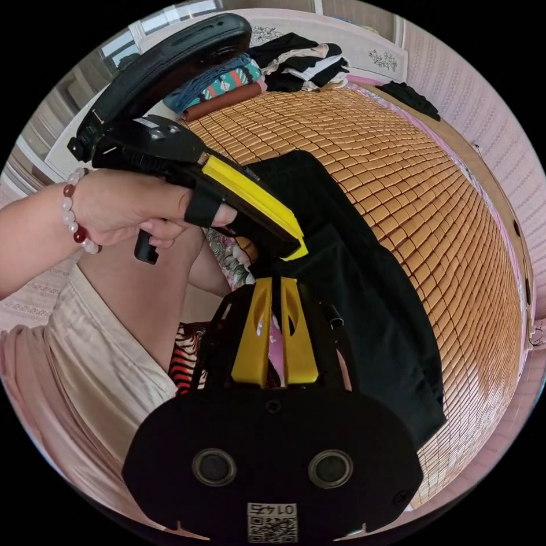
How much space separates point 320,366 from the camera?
0.059 m

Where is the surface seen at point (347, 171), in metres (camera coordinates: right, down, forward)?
(0.139, -0.192, 0.251)

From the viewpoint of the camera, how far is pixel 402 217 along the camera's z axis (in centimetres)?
22.2

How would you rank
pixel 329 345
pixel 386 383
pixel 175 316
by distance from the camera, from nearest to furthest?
pixel 329 345 < pixel 386 383 < pixel 175 316

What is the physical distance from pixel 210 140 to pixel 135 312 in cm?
42.1

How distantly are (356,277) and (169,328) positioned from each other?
0.279 metres

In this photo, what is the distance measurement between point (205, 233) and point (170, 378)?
25.6 cm

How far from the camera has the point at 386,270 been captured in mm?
181

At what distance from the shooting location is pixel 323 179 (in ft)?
0.757

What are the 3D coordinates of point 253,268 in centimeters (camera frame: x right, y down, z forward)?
(-2.7, -0.7, 21.8)

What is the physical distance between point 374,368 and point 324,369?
181 mm

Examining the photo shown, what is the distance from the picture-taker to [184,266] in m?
0.271

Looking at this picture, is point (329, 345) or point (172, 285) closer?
point (329, 345)

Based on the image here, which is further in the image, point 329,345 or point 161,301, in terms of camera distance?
point 161,301

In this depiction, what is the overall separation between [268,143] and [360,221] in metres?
0.259

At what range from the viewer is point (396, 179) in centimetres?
24.7

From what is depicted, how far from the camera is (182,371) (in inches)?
7.97

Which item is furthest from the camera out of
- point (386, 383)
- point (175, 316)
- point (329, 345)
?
point (175, 316)

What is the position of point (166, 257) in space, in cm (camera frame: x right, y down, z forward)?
(-17.5, -2.6, 23.1)

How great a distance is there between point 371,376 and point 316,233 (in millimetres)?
211

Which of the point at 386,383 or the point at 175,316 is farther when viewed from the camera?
the point at 175,316

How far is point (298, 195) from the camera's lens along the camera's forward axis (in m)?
0.225

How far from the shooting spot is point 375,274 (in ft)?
0.599
